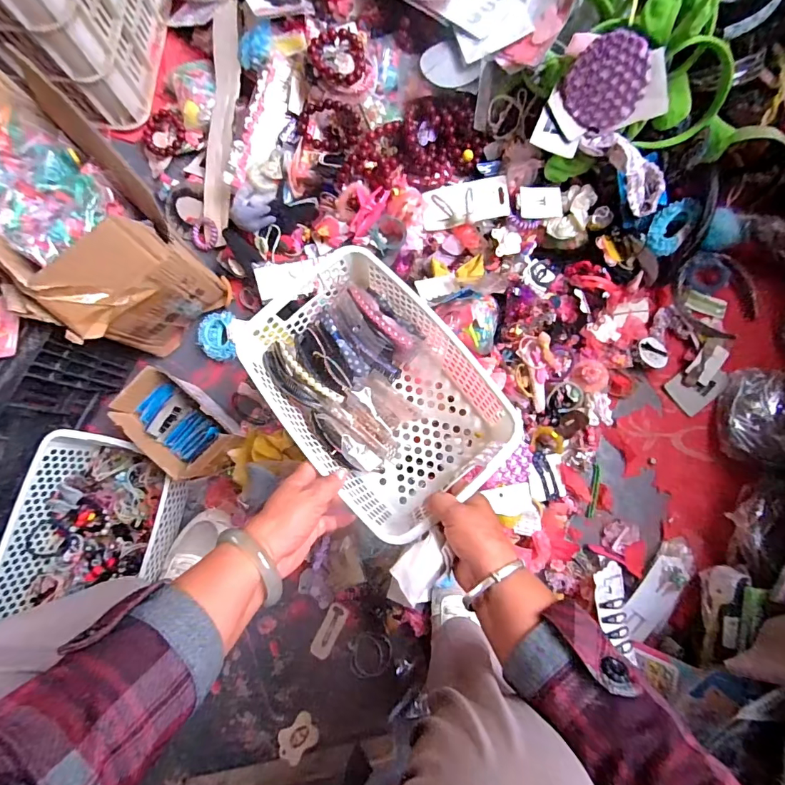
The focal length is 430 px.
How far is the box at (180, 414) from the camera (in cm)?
59.8
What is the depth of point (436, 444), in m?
0.451
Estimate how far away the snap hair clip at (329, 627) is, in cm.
61.8
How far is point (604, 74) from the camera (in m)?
0.534
